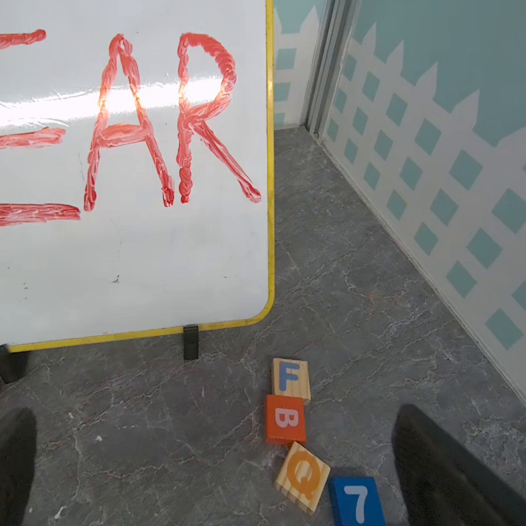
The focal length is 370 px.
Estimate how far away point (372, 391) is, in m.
0.32
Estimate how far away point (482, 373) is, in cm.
33.9
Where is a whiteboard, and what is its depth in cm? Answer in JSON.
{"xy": [25, 268], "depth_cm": 30.4}
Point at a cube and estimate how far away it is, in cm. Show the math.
Location: (351, 492)
Edges: (332, 510), (380, 502)
Span in pixels = sqrt((380 - 332)^2 + (510 - 502)^2) = 49 px
Physical span: about 3.5 cm
Distance = focal length * physical span / span in pixels = 370 * 3.5 / 49 = 26.4 cm
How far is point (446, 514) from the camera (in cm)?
7.3
